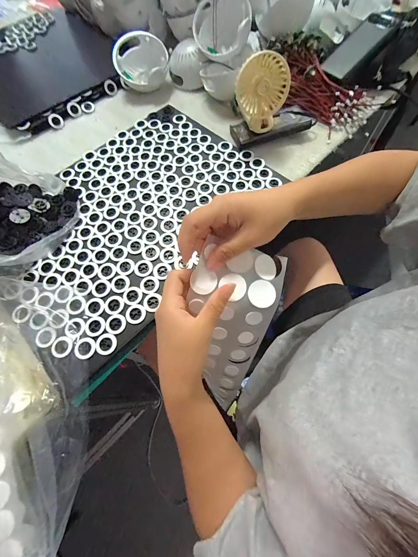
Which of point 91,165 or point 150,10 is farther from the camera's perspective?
point 150,10

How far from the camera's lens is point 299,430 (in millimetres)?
216

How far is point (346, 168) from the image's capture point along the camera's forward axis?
30.0 cm

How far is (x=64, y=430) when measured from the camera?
304mm

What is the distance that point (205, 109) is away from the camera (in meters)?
0.551

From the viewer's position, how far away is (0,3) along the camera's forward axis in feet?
3.800

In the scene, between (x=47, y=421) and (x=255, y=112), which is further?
(x=255, y=112)

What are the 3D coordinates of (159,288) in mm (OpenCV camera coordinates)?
(-75, 15, 371)

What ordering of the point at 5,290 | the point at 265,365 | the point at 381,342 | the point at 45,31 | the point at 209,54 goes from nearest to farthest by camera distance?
the point at 381,342 → the point at 5,290 → the point at 265,365 → the point at 209,54 → the point at 45,31

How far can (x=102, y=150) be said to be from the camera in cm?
49.4

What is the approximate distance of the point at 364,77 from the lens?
2.046 ft

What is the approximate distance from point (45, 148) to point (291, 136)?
504 mm

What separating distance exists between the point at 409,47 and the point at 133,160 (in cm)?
72.8

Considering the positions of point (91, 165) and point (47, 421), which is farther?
point (91, 165)

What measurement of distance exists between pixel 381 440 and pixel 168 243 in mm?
342

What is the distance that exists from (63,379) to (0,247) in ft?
0.749

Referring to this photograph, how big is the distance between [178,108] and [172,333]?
52.7 cm

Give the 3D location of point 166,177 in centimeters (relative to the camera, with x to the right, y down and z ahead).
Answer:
(-8.0, -18.7, 46.5)

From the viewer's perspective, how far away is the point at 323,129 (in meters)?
0.524

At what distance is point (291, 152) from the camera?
0.500 m

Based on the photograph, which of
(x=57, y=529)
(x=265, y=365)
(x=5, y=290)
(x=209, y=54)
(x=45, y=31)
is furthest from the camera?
(x=45, y=31)

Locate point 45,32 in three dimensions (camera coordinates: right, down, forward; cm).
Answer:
(-43.6, -65.7, 66.7)

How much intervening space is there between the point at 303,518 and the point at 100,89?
76.8cm
